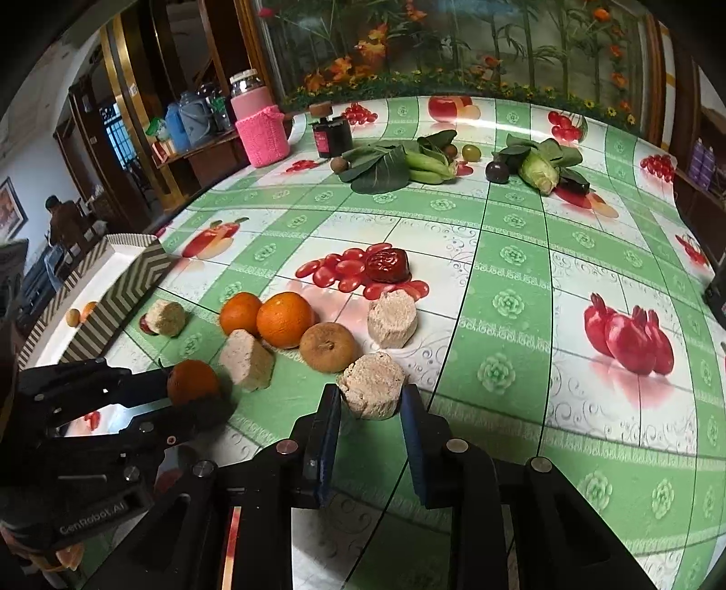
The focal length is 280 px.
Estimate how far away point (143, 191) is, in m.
2.831
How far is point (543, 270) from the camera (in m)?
0.168
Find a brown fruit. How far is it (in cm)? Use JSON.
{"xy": [329, 347], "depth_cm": 13.0}
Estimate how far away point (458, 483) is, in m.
0.066
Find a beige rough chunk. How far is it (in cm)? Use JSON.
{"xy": [371, 384], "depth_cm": 11.7}
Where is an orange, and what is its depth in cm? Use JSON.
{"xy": [286, 314], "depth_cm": 14.5}
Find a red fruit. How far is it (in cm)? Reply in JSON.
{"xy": [598, 314], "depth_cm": 13.8}
